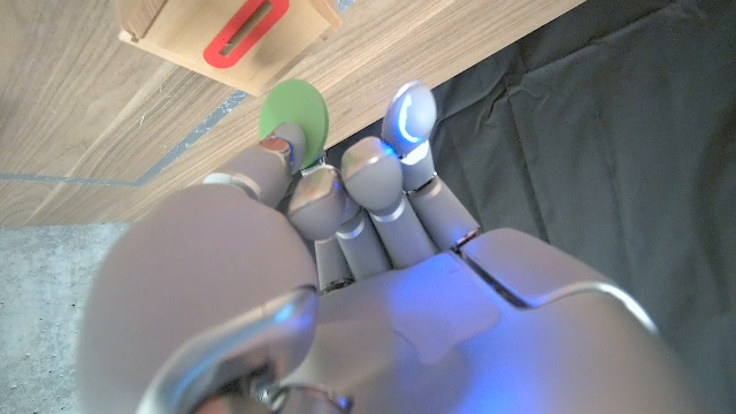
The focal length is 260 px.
(1) 22 inches — is the spot at pixel 138,77 closer than that to the camera?
Solution: Yes
(2) How far does the camera sit from the spot at pixel 399,35?
Solution: 12.7 inches
(3) The spot at pixel 185,99 is less than 8 inches from camera, true?
Solution: No
(4) I need to know: is the spot at pixel 176,58 nearer the camera than the spot at pixel 643,230 is?
Solution: Yes
(5) Straight-line distance, the spot at pixel 185,99 to the spot at pixel 399,35?
Solution: 10.6 inches
(6) Say whether the spot at pixel 613,64 sits closer to the lens than the spot at pixel 147,68 does.
Solution: No
(7) What's the 3D distance the spot at pixel 147,68 to the spot at pixel 176,58?
Solution: 5.8 inches
